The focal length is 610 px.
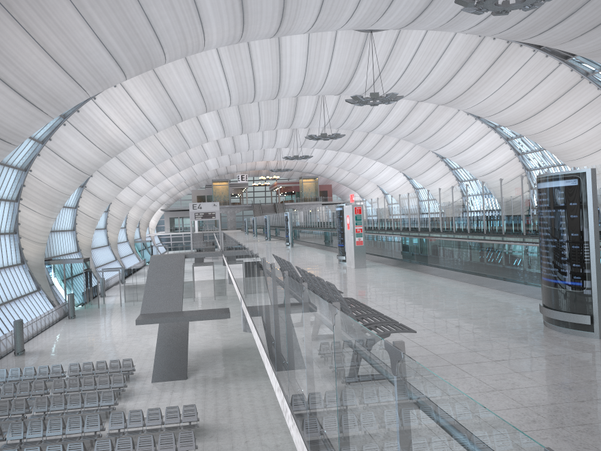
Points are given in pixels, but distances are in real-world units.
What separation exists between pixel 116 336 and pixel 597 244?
33998 millimetres

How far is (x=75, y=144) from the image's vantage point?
1687 inches

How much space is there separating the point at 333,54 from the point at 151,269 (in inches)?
894

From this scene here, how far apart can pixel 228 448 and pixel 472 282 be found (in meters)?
9.31

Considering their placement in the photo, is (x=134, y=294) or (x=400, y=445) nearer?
(x=400, y=445)

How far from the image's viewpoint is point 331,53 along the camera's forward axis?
4362 centimetres

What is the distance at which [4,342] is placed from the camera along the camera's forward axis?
109 ft

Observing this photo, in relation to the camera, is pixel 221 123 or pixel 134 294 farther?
pixel 221 123

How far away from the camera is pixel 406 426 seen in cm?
182

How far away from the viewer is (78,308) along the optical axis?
5002cm

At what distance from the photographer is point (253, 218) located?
190 ft

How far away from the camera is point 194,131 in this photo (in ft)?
205

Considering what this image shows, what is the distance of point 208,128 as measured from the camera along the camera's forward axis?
6294cm

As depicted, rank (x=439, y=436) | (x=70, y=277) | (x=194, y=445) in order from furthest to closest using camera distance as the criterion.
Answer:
(x=70, y=277)
(x=194, y=445)
(x=439, y=436)

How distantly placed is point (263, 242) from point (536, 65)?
80.0ft

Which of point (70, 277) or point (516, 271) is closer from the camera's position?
point (516, 271)

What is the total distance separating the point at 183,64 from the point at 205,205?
45.0 ft

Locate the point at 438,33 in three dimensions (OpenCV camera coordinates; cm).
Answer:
(975, -1361, 4254)

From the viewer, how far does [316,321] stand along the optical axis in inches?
131

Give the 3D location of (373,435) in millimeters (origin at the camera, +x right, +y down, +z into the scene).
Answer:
(266, 766, 2226)

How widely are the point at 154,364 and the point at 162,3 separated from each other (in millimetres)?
15421

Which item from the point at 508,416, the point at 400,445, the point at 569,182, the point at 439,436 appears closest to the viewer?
the point at 439,436

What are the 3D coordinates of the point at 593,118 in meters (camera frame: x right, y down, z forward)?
(23.53, -8.62, 48.12)
